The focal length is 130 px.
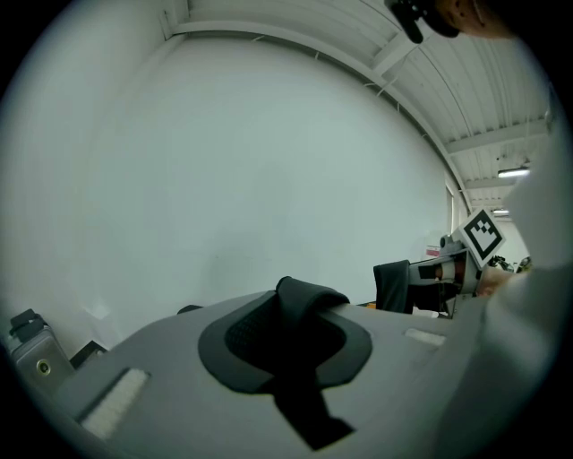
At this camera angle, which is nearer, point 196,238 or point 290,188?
point 196,238

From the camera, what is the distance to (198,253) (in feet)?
1.94

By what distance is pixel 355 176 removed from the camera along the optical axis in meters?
0.84

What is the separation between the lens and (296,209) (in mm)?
724

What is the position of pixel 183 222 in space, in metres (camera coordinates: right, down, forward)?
(-0.496, -0.026, 0.568)

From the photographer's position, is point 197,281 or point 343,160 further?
point 343,160

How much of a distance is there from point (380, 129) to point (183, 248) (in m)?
1.74

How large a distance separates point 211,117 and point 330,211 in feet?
2.89

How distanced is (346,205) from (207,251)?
83.7 centimetres

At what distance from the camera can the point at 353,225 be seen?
0.83 metres

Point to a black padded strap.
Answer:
[303,301]

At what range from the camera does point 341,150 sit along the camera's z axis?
31.56 inches

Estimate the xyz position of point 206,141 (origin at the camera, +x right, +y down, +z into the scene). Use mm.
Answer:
(-418, -458, 578)

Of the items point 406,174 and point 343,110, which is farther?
point 406,174

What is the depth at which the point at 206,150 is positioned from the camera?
0.58 m

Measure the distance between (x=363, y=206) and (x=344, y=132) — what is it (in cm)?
55.5

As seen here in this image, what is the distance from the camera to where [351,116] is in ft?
2.72

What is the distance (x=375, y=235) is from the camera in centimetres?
89.8
